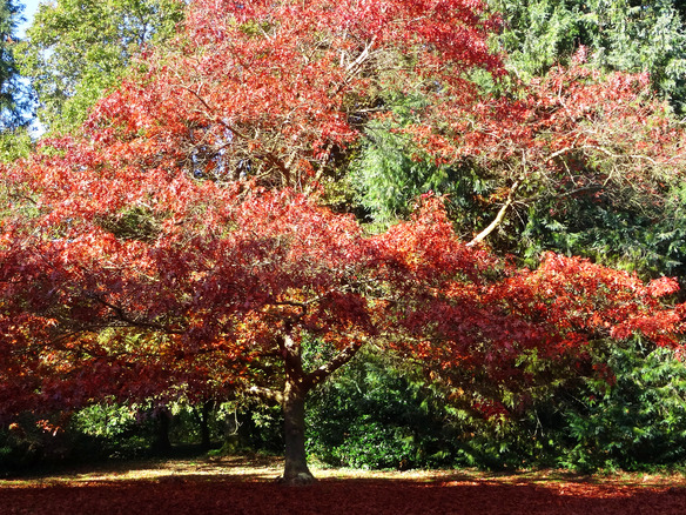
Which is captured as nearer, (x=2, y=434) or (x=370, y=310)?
(x=370, y=310)

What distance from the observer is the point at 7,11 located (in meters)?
25.2

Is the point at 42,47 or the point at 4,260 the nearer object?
the point at 4,260

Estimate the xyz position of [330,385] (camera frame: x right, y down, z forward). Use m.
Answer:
(-0.25, 2.54, 13.13)

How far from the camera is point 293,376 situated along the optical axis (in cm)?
941

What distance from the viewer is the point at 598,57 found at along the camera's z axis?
43.6 ft

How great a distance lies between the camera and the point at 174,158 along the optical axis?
937 cm

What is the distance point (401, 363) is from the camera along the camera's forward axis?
434 inches

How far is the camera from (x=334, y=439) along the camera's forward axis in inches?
517

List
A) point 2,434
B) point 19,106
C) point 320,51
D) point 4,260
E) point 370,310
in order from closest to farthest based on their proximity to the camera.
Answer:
point 4,260 → point 370,310 → point 320,51 → point 2,434 → point 19,106

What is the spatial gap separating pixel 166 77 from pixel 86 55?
916 centimetres

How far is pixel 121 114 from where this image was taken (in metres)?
9.11

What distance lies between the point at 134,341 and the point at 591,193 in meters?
8.70

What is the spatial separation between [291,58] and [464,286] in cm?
418

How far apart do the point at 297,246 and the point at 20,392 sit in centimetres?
364

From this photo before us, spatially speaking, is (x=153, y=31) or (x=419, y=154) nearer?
(x=419, y=154)

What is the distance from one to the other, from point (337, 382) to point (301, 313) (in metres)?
5.88

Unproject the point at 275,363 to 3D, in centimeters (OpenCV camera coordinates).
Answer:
(-109, 171, 1056)

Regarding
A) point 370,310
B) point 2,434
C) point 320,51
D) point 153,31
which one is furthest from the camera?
point 153,31

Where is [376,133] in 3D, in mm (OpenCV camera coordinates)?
(590, -2199, 11751)

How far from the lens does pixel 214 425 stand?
18093mm

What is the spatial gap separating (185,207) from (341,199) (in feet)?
22.3

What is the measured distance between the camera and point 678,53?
44.6ft
